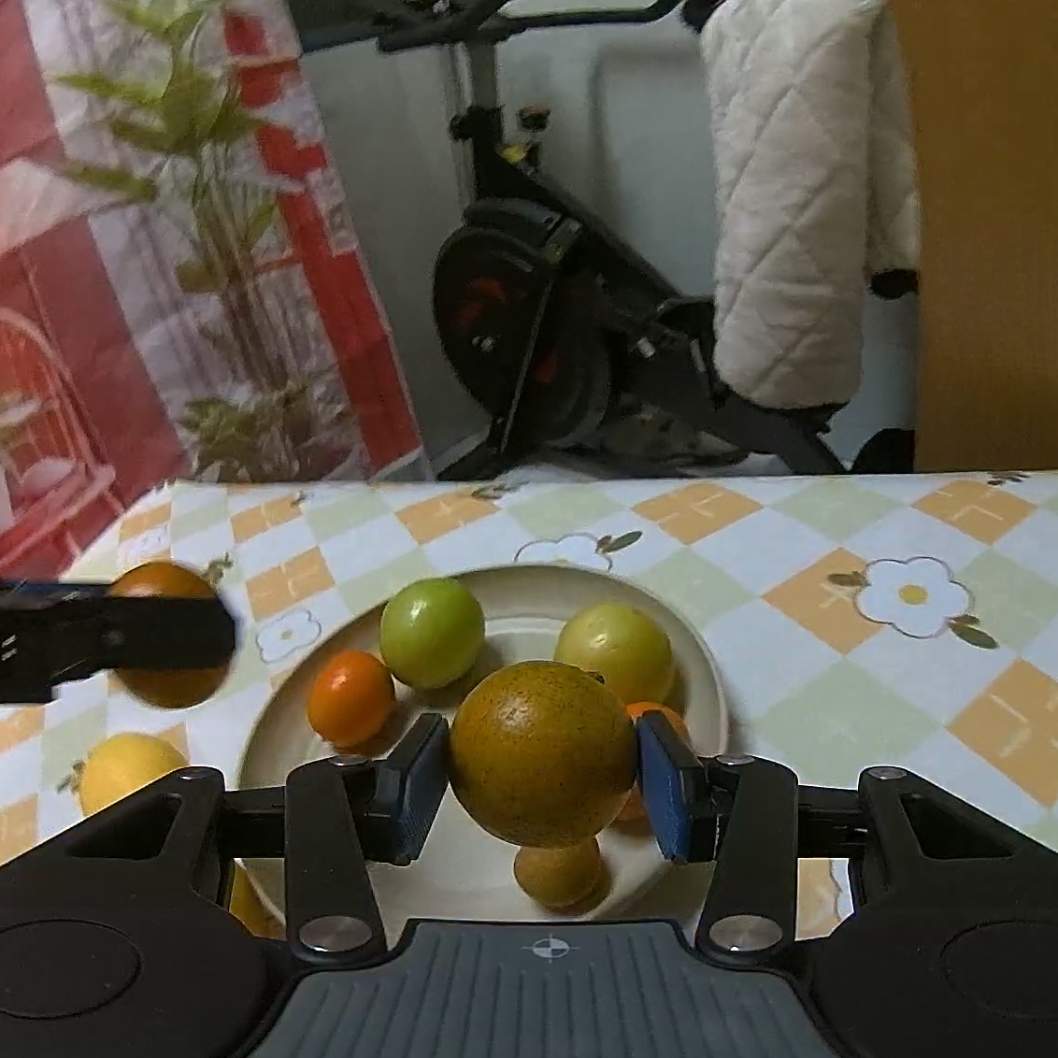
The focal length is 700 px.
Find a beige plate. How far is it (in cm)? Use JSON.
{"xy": [462, 877], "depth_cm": 23.0}
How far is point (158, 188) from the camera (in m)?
0.762
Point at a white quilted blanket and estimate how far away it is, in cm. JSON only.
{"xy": [815, 160], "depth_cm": 51.5}
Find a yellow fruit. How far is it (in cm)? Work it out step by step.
Position in the image: (539, 737)
Edge pixels: (450, 753), (636, 753)
Apparent span = 636 - 450 = 186 px
Physical span ~ 3.6 cm
Distance = focal length * physical span / apparent span = 700 * 3.6 / 186 = 13.5 cm
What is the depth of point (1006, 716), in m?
0.222
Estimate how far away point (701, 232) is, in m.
1.168
